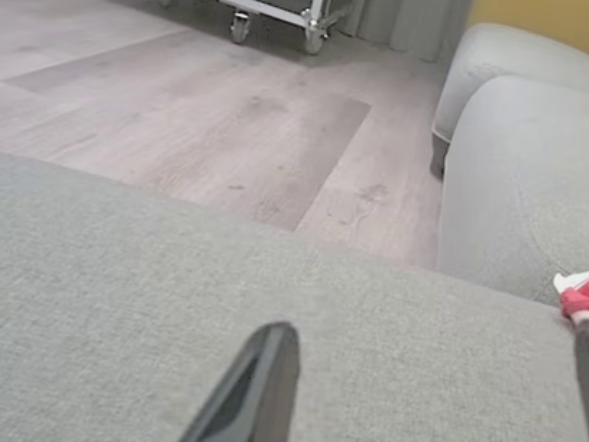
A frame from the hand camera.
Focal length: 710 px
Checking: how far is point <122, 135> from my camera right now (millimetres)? 1561
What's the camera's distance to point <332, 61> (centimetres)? 285.6
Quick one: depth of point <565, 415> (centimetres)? 29.9
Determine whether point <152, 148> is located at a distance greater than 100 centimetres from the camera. yes
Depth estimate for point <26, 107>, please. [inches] 61.9
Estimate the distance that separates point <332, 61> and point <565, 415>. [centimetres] 265.2
